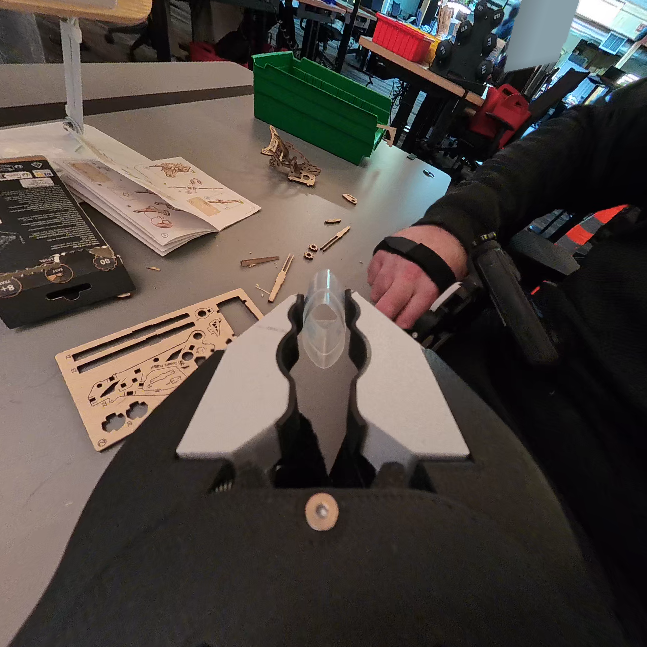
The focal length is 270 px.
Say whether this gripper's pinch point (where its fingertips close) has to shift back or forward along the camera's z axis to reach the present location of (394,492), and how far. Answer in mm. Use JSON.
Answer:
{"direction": "back", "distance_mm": 100}

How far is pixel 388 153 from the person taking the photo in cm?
74.8

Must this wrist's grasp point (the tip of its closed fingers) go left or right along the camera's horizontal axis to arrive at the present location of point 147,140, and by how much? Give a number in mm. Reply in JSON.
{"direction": "left", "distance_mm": 284}

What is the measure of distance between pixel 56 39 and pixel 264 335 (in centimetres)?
361.3

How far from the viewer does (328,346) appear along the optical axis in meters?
0.136

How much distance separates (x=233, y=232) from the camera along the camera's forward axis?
36.8 centimetres

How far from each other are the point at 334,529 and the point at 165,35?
9.728 ft

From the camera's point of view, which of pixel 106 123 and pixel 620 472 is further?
pixel 106 123

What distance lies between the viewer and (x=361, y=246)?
43.9cm

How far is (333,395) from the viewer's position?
0.270m

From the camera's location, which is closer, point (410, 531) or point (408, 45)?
point (410, 531)

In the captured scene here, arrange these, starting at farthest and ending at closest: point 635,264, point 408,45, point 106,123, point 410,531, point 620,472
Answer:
1. point 408,45
2. point 106,123
3. point 635,264
4. point 620,472
5. point 410,531

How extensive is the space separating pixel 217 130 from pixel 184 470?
64.7 cm

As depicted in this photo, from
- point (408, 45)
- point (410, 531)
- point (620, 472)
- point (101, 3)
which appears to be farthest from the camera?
point (408, 45)

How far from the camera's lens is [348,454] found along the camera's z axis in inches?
9.45

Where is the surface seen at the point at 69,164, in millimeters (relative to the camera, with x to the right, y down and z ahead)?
(-288, -180, 308)

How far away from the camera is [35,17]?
7.378ft

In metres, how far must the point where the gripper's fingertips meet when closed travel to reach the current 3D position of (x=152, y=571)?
0.125

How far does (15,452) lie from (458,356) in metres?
0.405

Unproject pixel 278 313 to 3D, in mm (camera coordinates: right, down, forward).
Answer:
(-19, -4, 114)

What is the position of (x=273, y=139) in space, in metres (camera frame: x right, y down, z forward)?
(-0.082, -0.304, 0.447)

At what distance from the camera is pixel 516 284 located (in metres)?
0.230

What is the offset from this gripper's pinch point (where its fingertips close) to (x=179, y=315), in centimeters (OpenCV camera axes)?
(-14.2, 0.8, 11.5)

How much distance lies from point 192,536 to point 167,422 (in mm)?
31

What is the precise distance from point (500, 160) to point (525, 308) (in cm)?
23.7

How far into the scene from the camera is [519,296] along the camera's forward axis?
228mm

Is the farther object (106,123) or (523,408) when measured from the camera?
(106,123)
